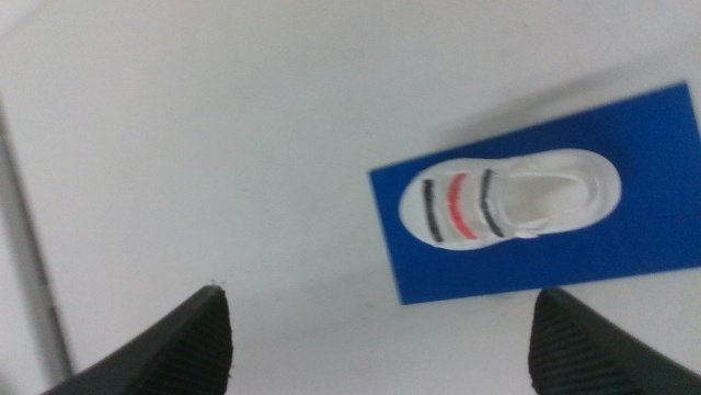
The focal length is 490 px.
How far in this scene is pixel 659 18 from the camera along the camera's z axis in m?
0.29

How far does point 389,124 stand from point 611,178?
15.1 centimetres

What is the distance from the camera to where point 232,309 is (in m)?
0.46

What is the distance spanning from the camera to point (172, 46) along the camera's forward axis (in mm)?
467

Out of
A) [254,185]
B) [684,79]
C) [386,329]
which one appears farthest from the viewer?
[254,185]

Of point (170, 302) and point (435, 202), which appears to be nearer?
point (435, 202)

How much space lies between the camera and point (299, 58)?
1.311ft

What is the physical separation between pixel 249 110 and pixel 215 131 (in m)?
0.04

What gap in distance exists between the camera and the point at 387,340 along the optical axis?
38.4cm

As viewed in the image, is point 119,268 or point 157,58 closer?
point 157,58

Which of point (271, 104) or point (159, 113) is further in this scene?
point (159, 113)

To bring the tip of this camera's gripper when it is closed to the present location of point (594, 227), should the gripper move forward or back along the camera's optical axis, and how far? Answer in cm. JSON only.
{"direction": "forward", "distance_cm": 18.7}

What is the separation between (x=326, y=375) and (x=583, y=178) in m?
0.26

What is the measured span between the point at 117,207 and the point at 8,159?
0.21m

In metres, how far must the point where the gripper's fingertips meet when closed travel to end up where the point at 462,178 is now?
0.22

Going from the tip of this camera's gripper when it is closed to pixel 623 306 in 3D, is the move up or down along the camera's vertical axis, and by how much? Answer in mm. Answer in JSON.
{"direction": "down", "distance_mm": 35}

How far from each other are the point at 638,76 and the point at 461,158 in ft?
0.37

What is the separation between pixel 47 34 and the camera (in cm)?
55.8

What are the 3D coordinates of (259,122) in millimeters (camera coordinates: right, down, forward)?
(-79, -63, 425)

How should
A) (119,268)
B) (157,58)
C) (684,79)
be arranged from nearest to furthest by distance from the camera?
(684,79) → (157,58) → (119,268)

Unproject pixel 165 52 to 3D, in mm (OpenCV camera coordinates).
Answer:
(-175, -136, 472)

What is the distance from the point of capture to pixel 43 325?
591 millimetres

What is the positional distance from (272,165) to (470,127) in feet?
0.56

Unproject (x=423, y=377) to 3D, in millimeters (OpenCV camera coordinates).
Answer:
(54, 136, 372)

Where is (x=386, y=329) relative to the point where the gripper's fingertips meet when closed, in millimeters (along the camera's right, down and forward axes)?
(21, 71, 265)

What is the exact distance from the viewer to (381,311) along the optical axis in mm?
384

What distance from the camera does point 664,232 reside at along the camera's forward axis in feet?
0.95
